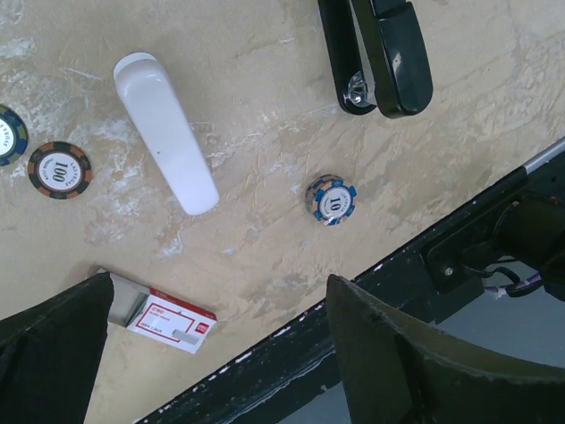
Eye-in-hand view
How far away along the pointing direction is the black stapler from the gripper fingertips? About 5.5 inches.
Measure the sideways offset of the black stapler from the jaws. 3.8 inches right.
